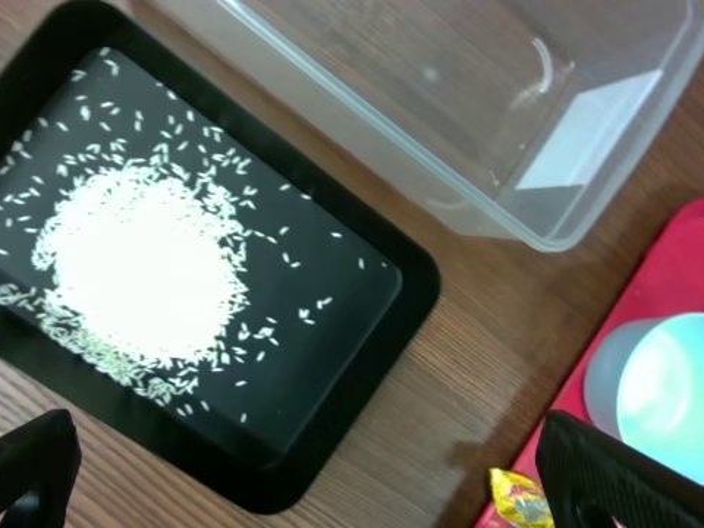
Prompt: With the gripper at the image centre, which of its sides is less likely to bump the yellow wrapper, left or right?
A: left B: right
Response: A

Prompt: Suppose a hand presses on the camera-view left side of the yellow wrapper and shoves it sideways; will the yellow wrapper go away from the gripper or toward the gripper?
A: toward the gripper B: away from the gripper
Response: B

